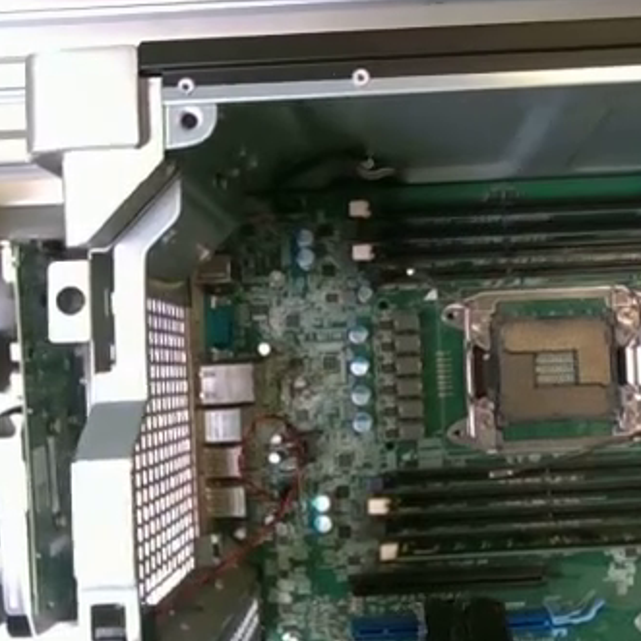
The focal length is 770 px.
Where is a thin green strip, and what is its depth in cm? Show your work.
Location: (45, 440)
Edge pixels: (44, 242), (64, 621)
Span in pixels = sqrt((64 - 44)**2 + (621 - 242)**2) = 380 px
Actual span ~ 15.9 cm
Depth = focal length * actual span / span in pixels = 770 * 15.9 / 380 = 32.2 cm
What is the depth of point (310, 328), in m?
0.364
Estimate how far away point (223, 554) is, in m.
0.343
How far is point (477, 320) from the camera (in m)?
0.359
